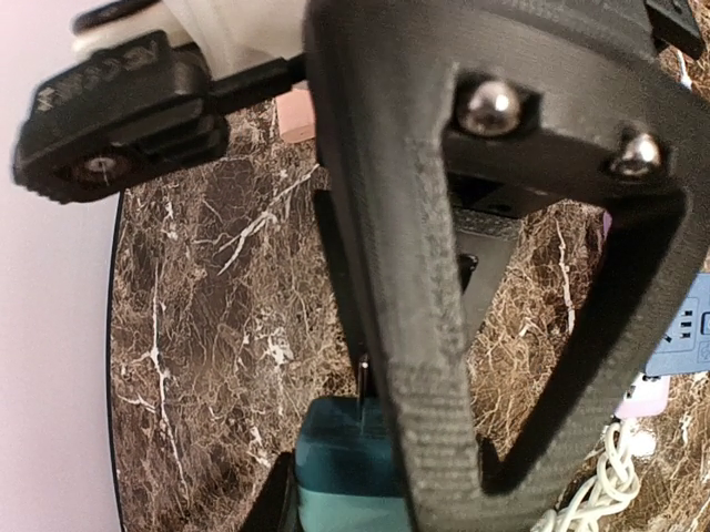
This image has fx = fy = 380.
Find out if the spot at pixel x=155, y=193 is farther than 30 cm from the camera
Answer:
yes
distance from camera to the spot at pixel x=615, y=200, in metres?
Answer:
approximately 0.047 m
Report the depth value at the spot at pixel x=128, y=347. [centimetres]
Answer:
approximately 39.8 cm
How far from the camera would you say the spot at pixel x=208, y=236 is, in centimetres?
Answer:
approximately 36.0 cm
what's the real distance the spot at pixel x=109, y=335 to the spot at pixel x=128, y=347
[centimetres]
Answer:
approximately 4.8 cm
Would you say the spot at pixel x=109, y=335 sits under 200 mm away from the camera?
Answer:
no
